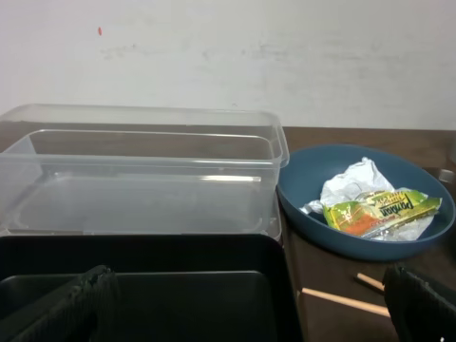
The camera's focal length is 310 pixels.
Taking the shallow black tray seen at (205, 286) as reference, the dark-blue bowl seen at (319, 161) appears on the right side in the photo.
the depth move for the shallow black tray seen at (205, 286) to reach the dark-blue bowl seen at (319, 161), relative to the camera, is farther
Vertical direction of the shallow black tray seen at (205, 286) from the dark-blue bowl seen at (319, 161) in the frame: down
